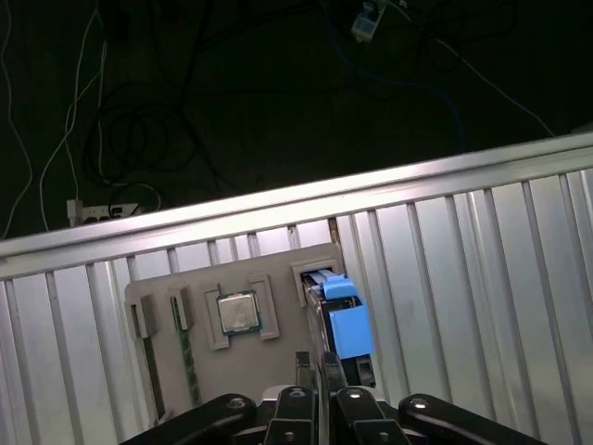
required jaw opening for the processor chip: 34 mm
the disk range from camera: 198 mm
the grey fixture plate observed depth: 346 mm
